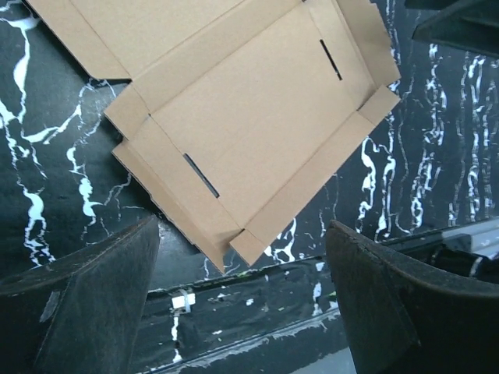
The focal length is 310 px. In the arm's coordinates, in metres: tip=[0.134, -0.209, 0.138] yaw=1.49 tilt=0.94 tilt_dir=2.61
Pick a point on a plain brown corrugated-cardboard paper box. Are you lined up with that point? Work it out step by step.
Plain brown corrugated-cardboard paper box: pixel (252, 97)
Spot straight below the gripper: (176, 207)
Offset right in the image ≈ 0.080 m
Offset up in the image ≈ 0.098 m
Image right, in the arm's axes = (cos(yaw), sin(yaw)) = (cos(1.49), sin(1.49)) = (0.081, 0.997)
Image up, in the arm's axes = (-sin(yaw), cos(yaw)) = (-0.997, 0.081)
Move = offset right × image right + offset up × image up = 0.080 × (0.081, 0.997) + 0.098 × (-0.997, 0.081) = (-0.091, 0.088) m
Goal = tip + move = (0.134, -0.209) + (-0.091, 0.088) = (0.043, -0.121) m
Distance to move = √((-0.091)² + 0.088²) = 0.127 m
Lined up (within 0.02 m)? 0.127 ≥ 0.02, so no
